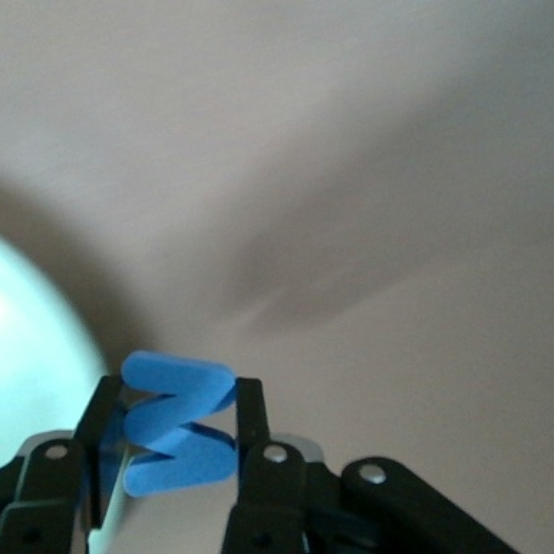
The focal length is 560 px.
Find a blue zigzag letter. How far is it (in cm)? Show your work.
Pixel: (191, 454)
Opposite edges: (178, 357), (180, 486)
Apparent span = sqrt((180 - 178)**2 + (486 - 357)**2) = 129 px
Real span ~ 3.3 cm
Depth = focal length * real span / apparent span = 560 * 3.3 / 129 = 14.3 cm
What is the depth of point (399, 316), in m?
0.211
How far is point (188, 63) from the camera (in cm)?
19.8
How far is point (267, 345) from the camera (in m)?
0.217
